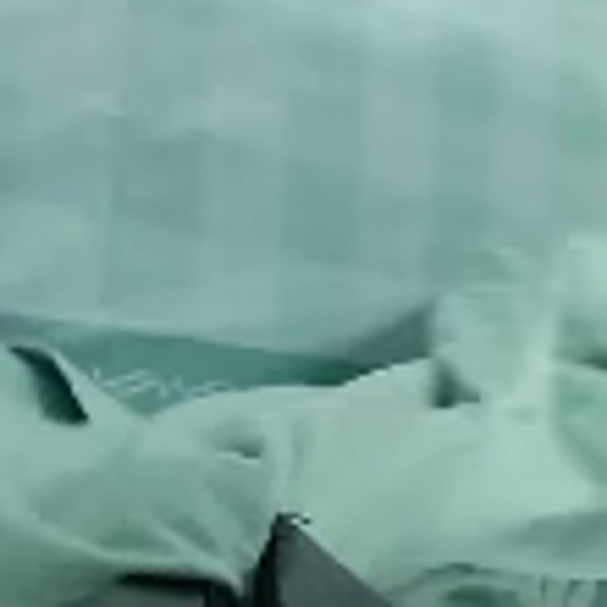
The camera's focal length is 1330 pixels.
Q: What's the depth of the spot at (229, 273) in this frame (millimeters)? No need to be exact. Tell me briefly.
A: The depth is 512 millimeters.
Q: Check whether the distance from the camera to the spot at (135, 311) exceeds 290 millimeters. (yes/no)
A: yes
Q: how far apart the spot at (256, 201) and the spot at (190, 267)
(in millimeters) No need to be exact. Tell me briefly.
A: I get 43 millimeters.
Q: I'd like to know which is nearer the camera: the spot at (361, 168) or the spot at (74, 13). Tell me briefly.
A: It looks like the spot at (74, 13) is nearer.
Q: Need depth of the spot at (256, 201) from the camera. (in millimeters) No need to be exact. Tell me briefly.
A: The spot at (256, 201) sits about 525 millimeters away.
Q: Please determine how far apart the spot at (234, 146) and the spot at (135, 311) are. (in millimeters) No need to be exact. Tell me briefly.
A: About 82 millimeters.
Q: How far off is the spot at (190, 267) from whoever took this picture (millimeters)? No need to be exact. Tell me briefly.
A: It's about 502 millimeters away.
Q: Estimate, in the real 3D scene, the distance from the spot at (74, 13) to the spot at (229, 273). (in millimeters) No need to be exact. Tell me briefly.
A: I'd say 112 millimeters.
